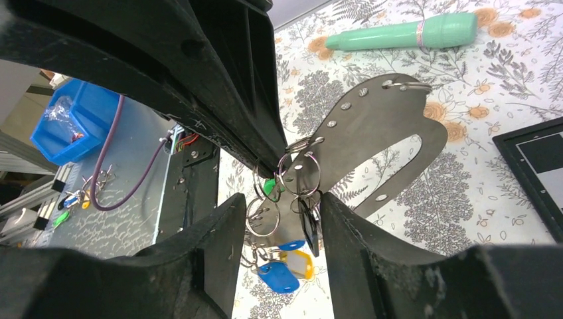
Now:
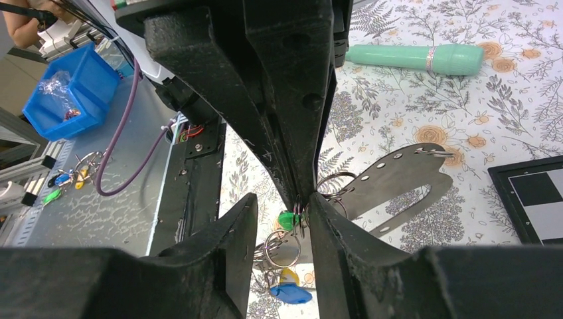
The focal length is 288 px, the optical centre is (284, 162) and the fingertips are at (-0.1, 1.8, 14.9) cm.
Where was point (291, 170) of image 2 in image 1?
[232, 133]
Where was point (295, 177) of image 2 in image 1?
[241, 139]
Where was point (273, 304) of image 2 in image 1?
[275, 306]
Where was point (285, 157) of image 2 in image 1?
[216, 121]
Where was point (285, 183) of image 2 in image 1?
[236, 148]
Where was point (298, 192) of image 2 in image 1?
[256, 155]
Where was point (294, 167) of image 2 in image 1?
[233, 129]
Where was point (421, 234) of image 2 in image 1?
[426, 217]
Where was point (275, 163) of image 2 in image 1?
[212, 130]
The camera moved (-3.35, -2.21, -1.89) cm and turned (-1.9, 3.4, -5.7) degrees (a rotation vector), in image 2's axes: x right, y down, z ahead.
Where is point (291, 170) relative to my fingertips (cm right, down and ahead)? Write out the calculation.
Same point in image 1: (232, 133)
Lens distortion: small
Corrected for the turn = (232, 133) rotated by (1.9, -3.4, 5.7) degrees = (218, 117)
Parallax in x = 218 − 291 = -73 px
Pixels from centre = 218 − 284 = -66 px
Depth = (focal length × move right − pixels from centre × move ahead) / parallax = (288 × (-3.35) − (-66) × (-1.89)) / (-73) = (-964.8 − 124.74) / (-73) = -1089.54 / (-73) = 14.9 cm
Right of the camera = (x − centre x) × depth / focal length = (291 − 284) × 14.9 / 288 = 0.4 cm
Down from the camera = (y − centre y) × depth / focal length = (170 − 162) × 14.9 / 288 = 0.4 cm
From the fingertips = (right, down, depth) − fingertips = (0.4, 0.4, 14.9) − (-0.1, 1.8, 14.9) = (0.5, -1.4, 0.0) cm
Between the fingers? maybe
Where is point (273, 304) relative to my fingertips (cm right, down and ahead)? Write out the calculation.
Same point in image 1: (275, 306)
Lens distortion: small
Corrected for the turn = (275, 306) rotated by (1.9, -3.4, 5.7) degrees = (244, 293)
Parallax in x = 244 − 273 = -29 px
Pixels from centre = 244 − 284 = -40 px
Depth = (focal length × move right − pixels from centre × move ahead) / parallax = (288 × (-3.35) − (-40) × (-1.89)) / (-29) = (-964.8 − 75.6) / (-29) = -1040.4 / (-29) = 35.9 cm
Right of the camera = (x − centre x) × depth / focal length = (273 − 284) × 35.9 / 288 = -1.4 cm
Down from the camera = (y − centre y) × depth / focal length = (304 − 162) × 35.9 / 288 = 17.7 cm
From the fingertips = (right, down, depth) − fingertips = (-1.4, 17.7, 35.9) − (-0.1, 1.8, 14.9) = (-1.3, 15.9, 21.0) cm
Between the fingers? no
